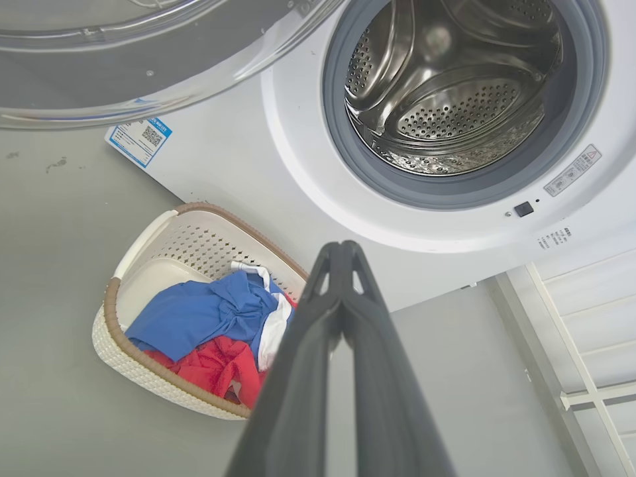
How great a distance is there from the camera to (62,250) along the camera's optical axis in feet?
1.579

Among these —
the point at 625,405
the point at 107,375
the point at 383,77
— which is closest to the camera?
the point at 107,375

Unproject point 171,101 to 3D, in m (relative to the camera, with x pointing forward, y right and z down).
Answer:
(0.259, -0.113, -0.106)

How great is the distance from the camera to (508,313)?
67.01 inches

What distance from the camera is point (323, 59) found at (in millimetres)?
404

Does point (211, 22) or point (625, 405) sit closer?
point (211, 22)

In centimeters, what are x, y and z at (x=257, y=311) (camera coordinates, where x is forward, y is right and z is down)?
(50.6, -9.1, 11.0)

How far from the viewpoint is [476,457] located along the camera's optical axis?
93.4 cm

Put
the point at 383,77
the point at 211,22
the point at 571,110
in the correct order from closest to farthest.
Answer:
the point at 211,22, the point at 571,110, the point at 383,77

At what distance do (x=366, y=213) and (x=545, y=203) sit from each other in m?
0.277

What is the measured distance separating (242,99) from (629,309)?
86.80 inches

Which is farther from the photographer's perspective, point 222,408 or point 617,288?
point 617,288

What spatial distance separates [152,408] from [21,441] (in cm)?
14.1

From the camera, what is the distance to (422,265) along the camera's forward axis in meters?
0.572

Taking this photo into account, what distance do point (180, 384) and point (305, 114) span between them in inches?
14.47

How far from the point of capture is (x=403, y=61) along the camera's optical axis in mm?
705

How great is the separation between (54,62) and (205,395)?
33.2 cm

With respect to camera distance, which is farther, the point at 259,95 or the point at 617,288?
the point at 617,288

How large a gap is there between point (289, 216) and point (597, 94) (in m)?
0.468

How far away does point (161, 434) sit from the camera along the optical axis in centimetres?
47.0

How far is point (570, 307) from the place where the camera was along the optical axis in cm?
176.0

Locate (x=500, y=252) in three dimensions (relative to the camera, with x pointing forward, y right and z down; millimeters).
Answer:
(508, 300, 23)

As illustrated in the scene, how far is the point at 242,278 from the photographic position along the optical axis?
0.539m
